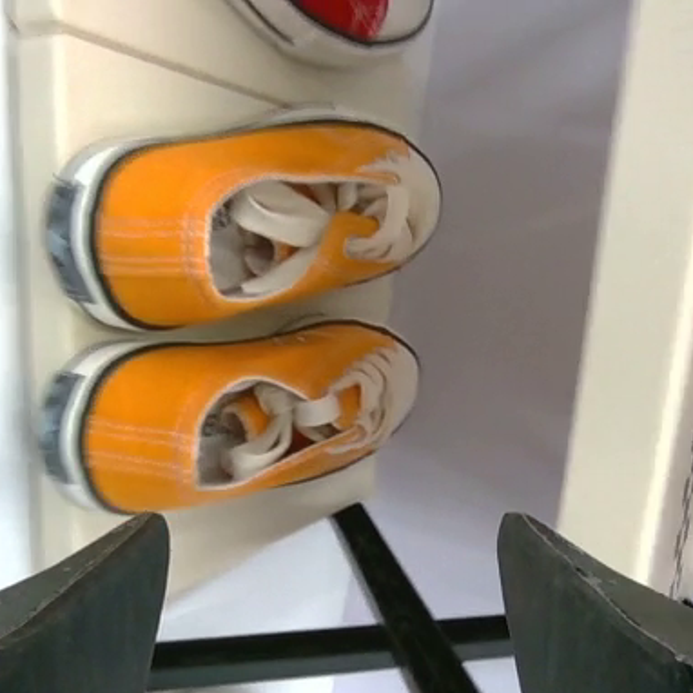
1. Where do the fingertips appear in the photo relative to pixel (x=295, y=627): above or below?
above
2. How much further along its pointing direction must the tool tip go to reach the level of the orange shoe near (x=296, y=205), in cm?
16.8 centimeters
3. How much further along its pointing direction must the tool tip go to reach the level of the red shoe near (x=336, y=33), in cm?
26.3 centimeters
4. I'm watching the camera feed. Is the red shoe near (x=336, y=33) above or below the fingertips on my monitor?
above
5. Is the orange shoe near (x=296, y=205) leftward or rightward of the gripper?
left
